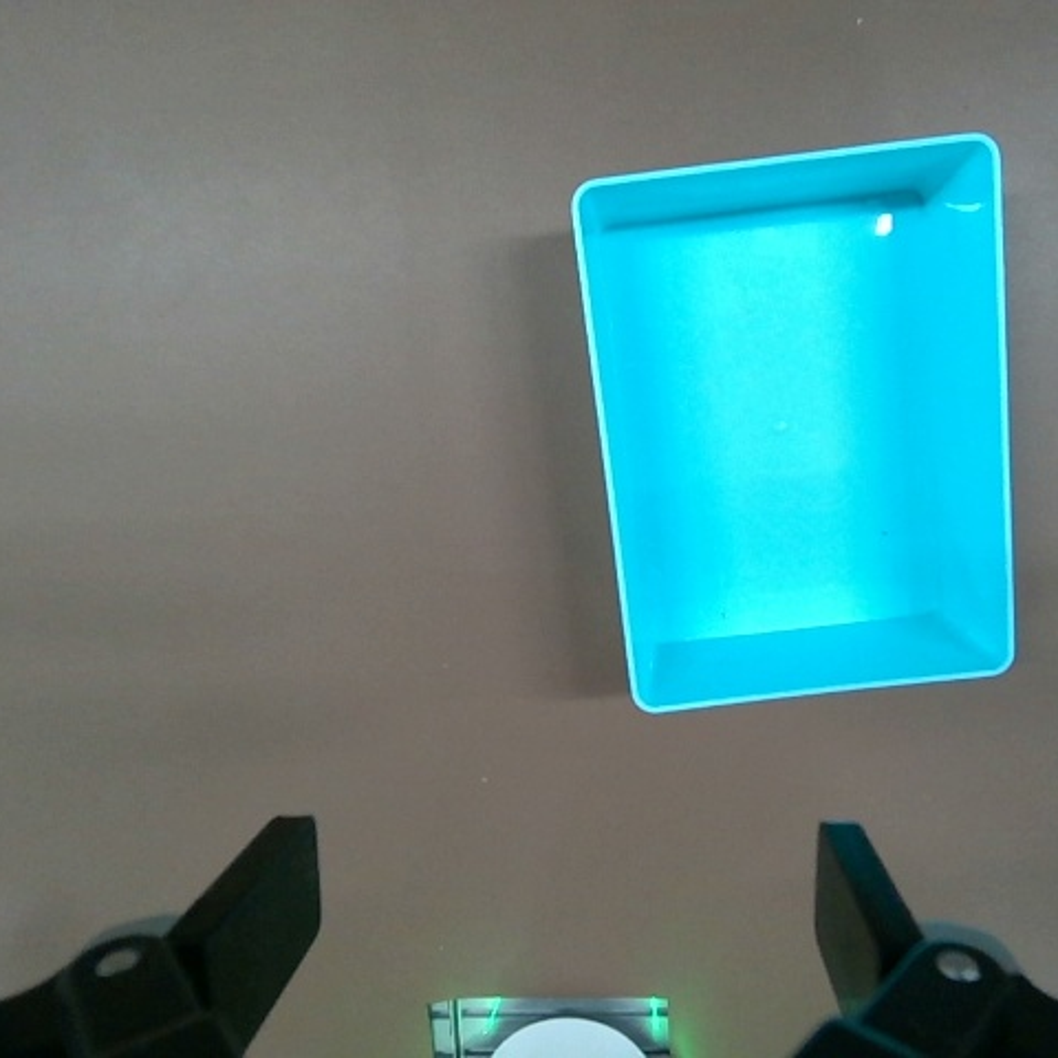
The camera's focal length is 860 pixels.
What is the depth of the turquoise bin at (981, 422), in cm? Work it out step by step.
Real size ≈ 32.3 cm
Edges: (782, 156), (841, 691)
Size in pixels = sqrt((841 - 782)^2 + (691 - 156)^2) = 538 px
Distance from the camera = focal length * real size / size in pixels = 860 * 32.3 / 538 = 51.6 cm
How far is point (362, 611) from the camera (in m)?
0.635
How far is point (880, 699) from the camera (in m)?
0.646
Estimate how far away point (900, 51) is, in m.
0.559
